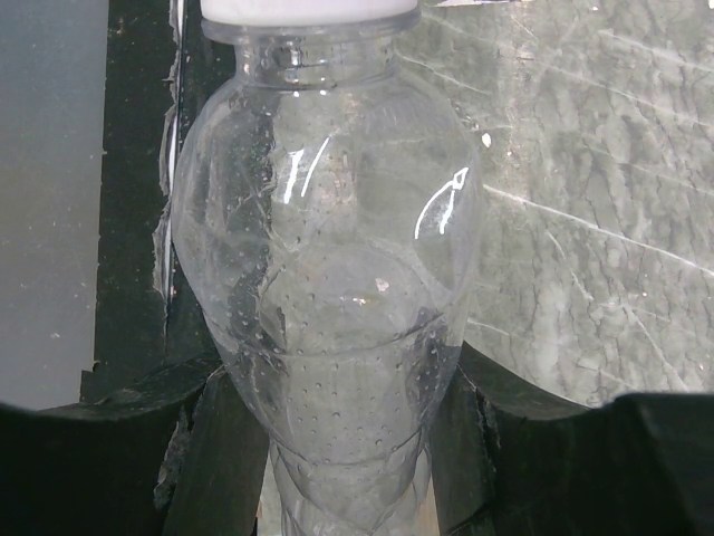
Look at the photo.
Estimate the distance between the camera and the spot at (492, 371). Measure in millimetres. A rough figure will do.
91 mm
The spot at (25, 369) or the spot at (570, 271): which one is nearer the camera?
the spot at (570, 271)
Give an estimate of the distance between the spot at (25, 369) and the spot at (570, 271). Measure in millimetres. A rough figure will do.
360 mm
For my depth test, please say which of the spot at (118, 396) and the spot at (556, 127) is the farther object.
the spot at (556, 127)
